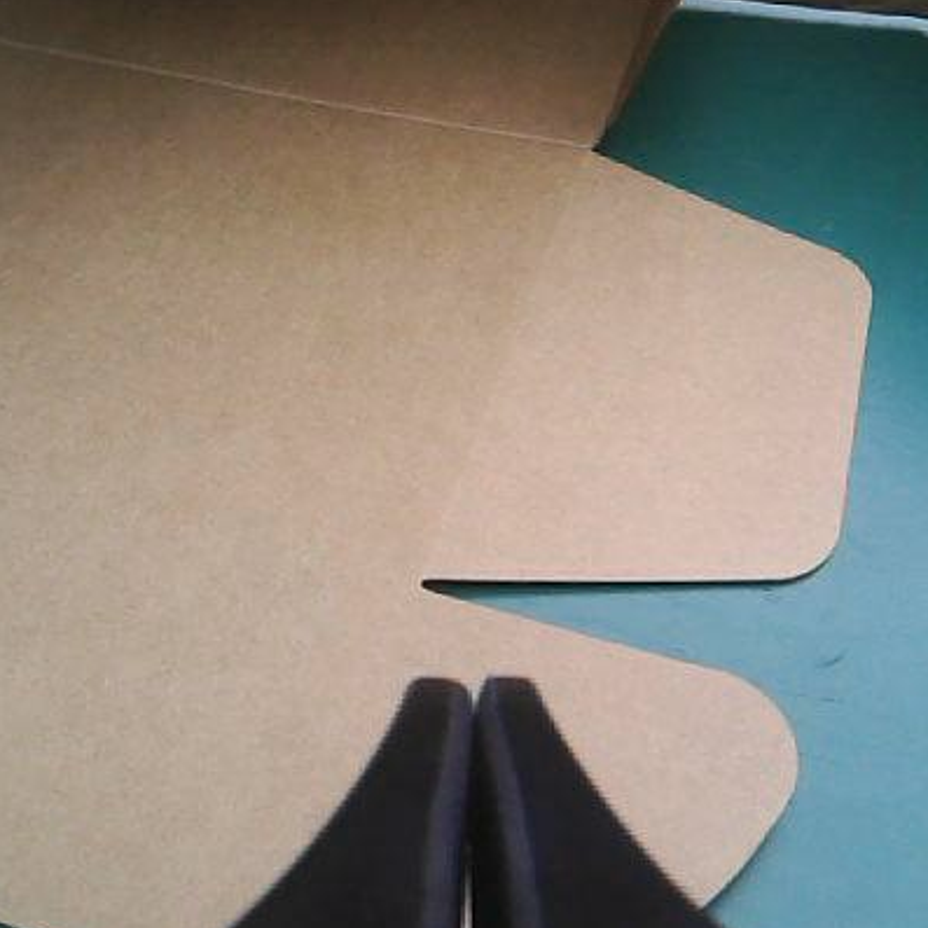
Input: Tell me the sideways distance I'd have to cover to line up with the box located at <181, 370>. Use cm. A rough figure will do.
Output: I'd say 8 cm to the left.
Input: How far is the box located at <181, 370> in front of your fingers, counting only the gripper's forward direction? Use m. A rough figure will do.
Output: Close to 0.20 m.
